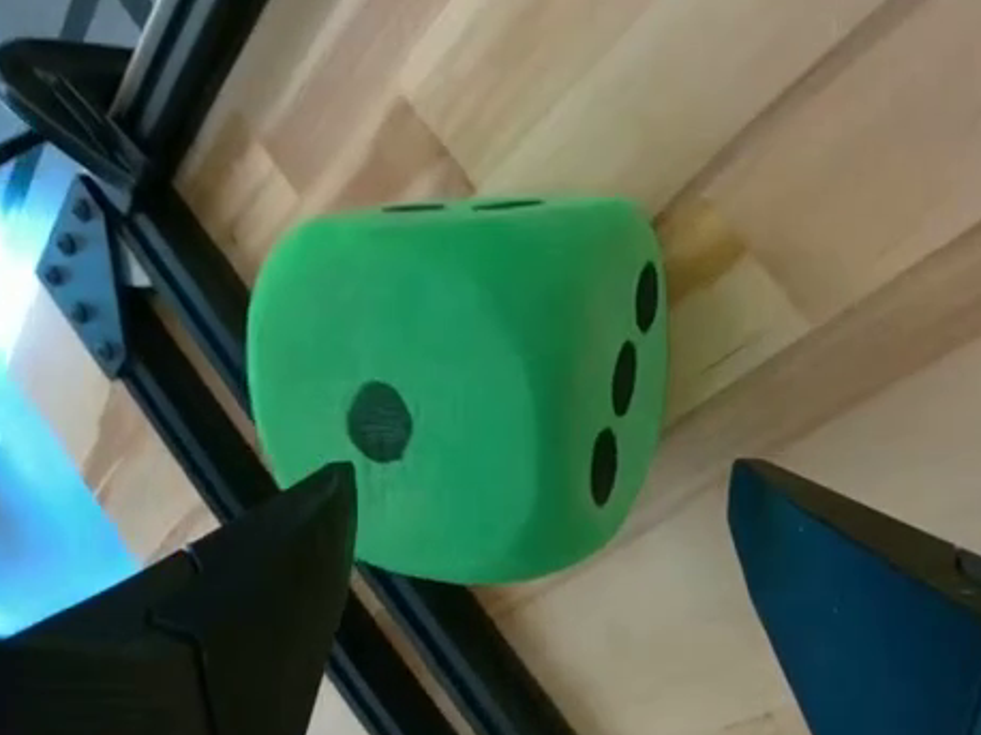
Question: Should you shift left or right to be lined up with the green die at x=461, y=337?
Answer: The answer is left.

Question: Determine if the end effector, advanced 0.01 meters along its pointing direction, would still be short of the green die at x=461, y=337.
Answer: Yes.

